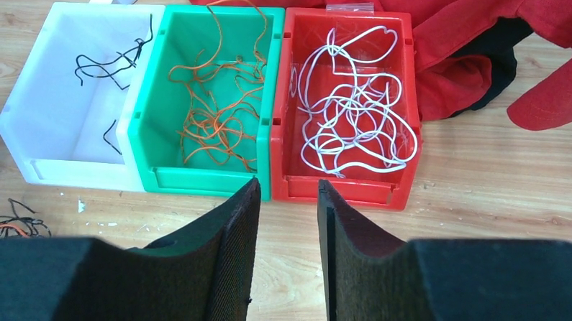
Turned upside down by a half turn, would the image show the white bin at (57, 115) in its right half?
yes
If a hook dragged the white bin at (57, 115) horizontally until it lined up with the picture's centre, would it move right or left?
right
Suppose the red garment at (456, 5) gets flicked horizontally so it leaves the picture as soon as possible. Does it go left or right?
right
